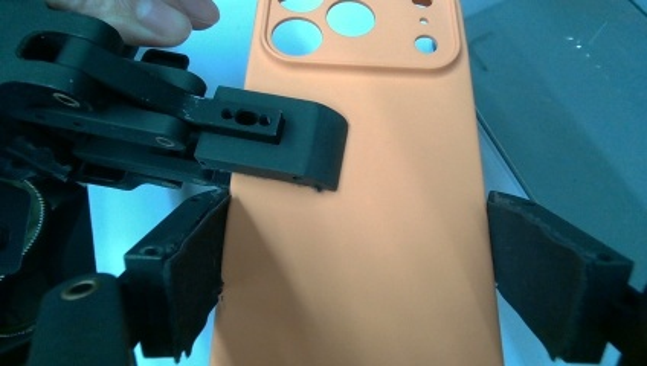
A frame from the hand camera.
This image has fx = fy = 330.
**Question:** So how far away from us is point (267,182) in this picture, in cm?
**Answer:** 8.4 centimetres

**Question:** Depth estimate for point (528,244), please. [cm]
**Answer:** 7.0 centimetres

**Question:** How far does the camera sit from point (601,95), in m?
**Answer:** 0.171 metres

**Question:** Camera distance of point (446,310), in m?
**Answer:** 0.075 metres

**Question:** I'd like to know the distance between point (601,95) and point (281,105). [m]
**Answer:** 0.177 metres

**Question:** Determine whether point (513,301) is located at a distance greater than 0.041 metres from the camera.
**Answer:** yes

